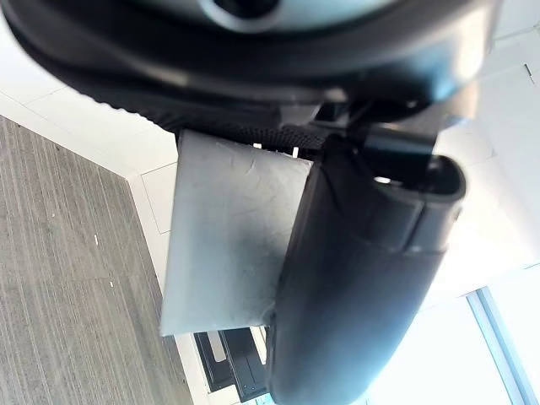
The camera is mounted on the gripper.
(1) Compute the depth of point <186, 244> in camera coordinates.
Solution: About 3.2 in.
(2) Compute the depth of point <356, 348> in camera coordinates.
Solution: About 2.5 in.
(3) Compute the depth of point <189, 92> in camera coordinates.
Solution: About 1.9 in.
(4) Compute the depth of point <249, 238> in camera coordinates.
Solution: About 3.4 in.
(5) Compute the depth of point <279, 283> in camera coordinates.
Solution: About 3.3 in.
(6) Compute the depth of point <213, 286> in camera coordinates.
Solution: About 3.3 in.
